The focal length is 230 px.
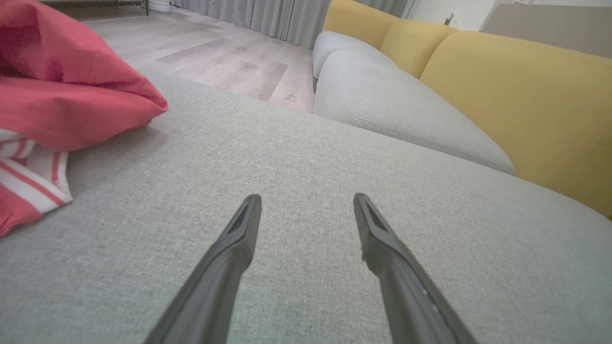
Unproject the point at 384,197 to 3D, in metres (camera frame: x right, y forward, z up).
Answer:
(0.080, 0.242, -0.015)

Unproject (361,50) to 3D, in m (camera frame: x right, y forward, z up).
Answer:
(0.366, 1.533, 0.878)

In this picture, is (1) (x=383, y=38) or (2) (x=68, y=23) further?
(1) (x=383, y=38)

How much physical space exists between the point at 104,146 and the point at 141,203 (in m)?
0.080

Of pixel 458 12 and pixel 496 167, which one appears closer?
pixel 496 167

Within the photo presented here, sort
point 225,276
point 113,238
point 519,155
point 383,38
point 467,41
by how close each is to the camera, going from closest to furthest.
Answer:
1. point 225,276
2. point 113,238
3. point 519,155
4. point 467,41
5. point 383,38

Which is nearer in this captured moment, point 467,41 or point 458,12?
point 467,41

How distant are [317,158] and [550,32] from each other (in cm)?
155.7

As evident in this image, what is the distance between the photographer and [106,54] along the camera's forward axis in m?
0.165

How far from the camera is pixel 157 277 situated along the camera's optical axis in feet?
0.434

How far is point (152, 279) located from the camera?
0.131m

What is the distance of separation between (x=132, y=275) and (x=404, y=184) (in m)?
0.262

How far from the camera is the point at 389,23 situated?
236.0 centimetres

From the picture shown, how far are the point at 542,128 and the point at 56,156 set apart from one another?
40.49 inches

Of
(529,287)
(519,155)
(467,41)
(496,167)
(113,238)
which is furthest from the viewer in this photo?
(467,41)

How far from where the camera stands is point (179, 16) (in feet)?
8.468

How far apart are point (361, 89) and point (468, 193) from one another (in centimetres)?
52.3

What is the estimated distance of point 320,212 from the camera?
0.661 feet

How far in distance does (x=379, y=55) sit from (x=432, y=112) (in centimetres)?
115.0

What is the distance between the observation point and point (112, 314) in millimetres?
115

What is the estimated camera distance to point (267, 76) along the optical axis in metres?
1.745

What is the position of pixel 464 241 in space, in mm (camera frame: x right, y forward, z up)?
(153, 223, -56)

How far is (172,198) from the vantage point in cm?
17.4
